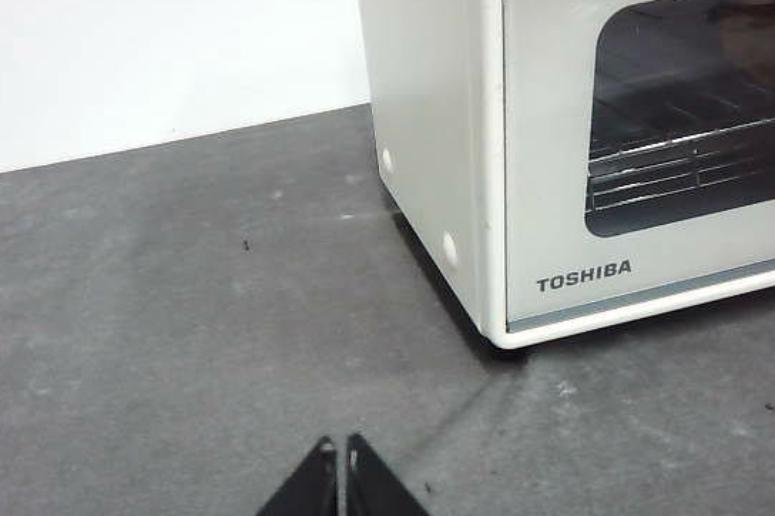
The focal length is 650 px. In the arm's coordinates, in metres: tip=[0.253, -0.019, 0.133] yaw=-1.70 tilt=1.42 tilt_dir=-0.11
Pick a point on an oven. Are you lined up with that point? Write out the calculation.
Oven: at (580, 113)
Spot straight below the gripper: below the image
Offset right in the image ≈ 0.091 m
Offset up in the image ≈ 0.132 m
Image right, in the arm's axes = (cos(yaw), sin(yaw)) = (cos(-1.70), sin(-1.70)) = (-0.129, -0.992)
Image up, in the arm's axes = (-sin(yaw), cos(yaw)) = (0.992, -0.129)
Move = offset right × image right + offset up × image up = 0.091 × (-0.129, -0.992) + 0.132 × (0.992, -0.129) = (0.119, -0.107) m
Goal = tip + move = (0.253, -0.019) + (0.119, -0.107) = (0.372, -0.126) m
Distance to move = √(0.119² + (-0.107)²) = 0.160 m
Lined up (within 0.02 m)? 0.160 ≥ 0.02, so no
